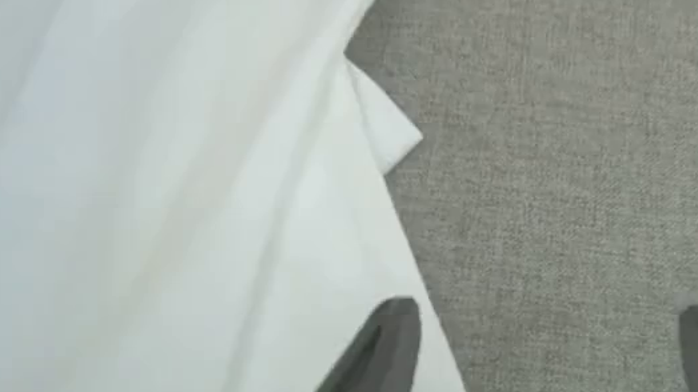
how far is point <394, 262> from point <43, 258> in real life
Answer in a sentence. Measured in 3D, the distance from point <43, 258> to point <394, 262> is 7.3 centimetres.
How far off is point <112, 8> from whoever took this picture? Answer in a sentence. The depth of point <112, 8> is 17.8 centimetres.
What's the depth to point <43, 258>? Answer in a sentence. Judging by eye, point <43, 258> is 15.5 centimetres from the camera.
Can you tell how far point <439, 68> is from the camera? Answer in a sentence. In camera coordinates, point <439, 68> has a depth of 16.1 centimetres.
